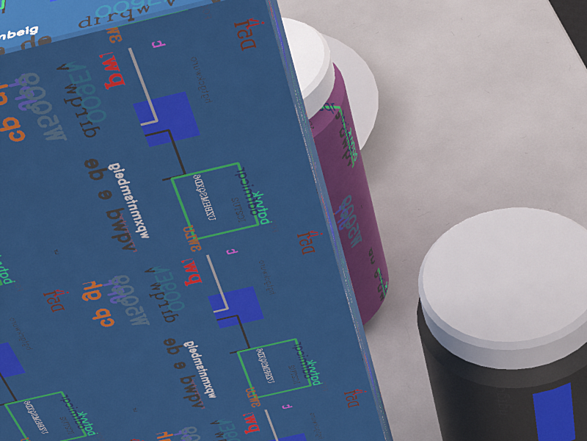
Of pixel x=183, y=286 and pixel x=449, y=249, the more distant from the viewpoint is pixel x=449, y=249.
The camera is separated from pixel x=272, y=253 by 35.1 cm.
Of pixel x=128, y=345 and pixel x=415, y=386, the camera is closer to pixel x=128, y=345.
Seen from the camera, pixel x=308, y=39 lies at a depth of 53.2 cm.
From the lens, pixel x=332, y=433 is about 41.2 cm away.
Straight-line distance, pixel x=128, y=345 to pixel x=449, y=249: 15.0 cm.
